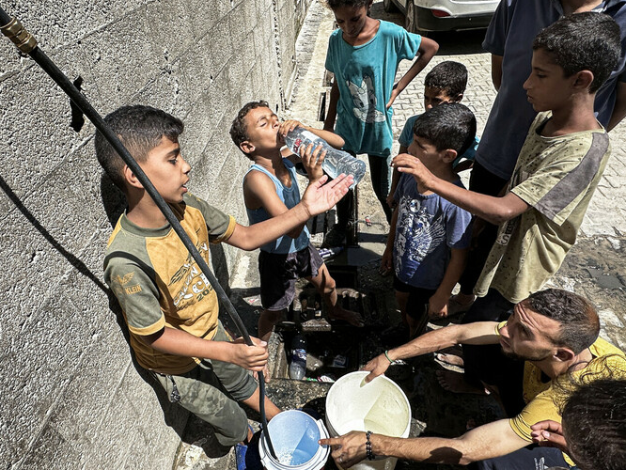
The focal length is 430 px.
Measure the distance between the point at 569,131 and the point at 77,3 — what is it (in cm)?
221

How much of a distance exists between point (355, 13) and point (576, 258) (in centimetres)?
291

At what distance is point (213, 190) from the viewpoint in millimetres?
3201

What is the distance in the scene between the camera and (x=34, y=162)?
1347 mm

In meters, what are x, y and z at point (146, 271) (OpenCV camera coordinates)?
(-0.67, 0.14, 1.66)

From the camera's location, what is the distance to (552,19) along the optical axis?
8.48 feet

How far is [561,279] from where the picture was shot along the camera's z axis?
383cm

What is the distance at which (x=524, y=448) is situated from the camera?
2.27 meters

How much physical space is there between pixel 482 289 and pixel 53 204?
2.34 m

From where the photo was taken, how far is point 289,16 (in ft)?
23.7

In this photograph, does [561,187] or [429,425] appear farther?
[429,425]

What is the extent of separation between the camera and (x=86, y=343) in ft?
5.41

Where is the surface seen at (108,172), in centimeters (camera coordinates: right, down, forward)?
(-83, -25, 167)

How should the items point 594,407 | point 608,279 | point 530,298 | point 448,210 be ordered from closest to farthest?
point 594,407
point 530,298
point 448,210
point 608,279

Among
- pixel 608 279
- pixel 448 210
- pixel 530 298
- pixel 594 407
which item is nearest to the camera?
pixel 594 407

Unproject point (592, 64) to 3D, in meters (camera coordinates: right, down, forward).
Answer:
(1.24, -0.76, 2.02)

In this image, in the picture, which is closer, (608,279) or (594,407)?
(594,407)

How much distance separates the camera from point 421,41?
372cm

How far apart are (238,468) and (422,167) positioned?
6.54 ft

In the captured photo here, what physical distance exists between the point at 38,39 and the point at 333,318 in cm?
260

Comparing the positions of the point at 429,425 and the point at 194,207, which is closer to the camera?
the point at 194,207

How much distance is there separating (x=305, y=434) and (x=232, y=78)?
2756 mm

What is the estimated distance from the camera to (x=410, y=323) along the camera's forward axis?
3188mm
